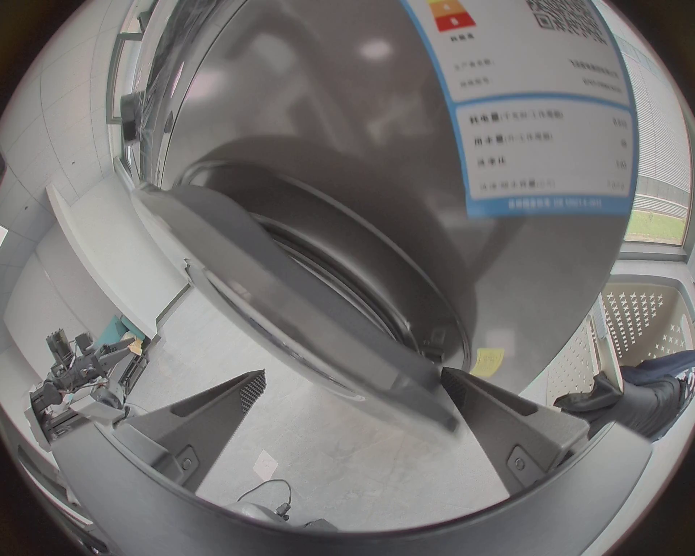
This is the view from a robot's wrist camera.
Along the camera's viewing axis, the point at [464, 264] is 7.1 cm out.
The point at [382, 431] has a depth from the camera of 46.5 cm.
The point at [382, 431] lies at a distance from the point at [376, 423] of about 3.2 cm.
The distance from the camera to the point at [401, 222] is 7.2 cm.
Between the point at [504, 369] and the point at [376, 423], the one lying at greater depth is the point at [376, 423].
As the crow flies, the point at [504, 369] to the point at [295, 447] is 72.2 cm.
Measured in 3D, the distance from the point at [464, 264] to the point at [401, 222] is 3.2 cm.
